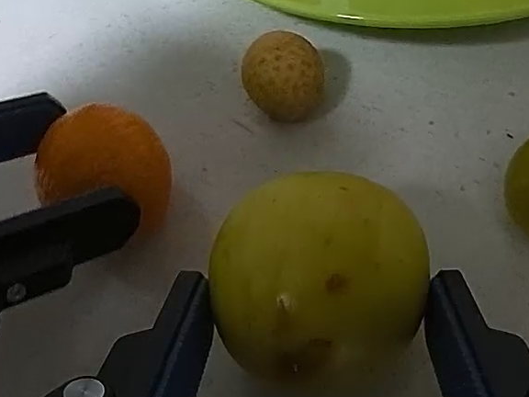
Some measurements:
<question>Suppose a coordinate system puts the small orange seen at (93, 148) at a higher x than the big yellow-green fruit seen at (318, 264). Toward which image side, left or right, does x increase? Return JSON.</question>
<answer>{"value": "left"}</answer>
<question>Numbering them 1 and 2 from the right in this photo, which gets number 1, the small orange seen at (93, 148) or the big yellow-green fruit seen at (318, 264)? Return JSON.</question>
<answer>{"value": "the big yellow-green fruit"}</answer>
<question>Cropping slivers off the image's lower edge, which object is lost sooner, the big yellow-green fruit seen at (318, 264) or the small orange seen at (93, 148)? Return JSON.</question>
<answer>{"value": "the big yellow-green fruit"}</answer>
